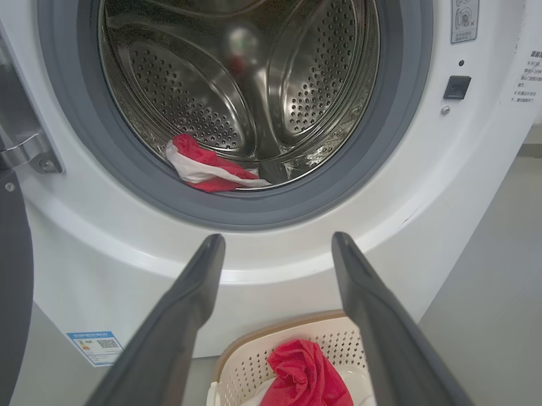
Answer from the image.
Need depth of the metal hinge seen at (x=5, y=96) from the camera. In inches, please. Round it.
Approximately 9 inches
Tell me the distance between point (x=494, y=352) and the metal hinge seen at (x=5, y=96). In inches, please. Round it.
Approximately 33 inches
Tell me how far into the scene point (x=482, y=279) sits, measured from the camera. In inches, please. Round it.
Approximately 26 inches
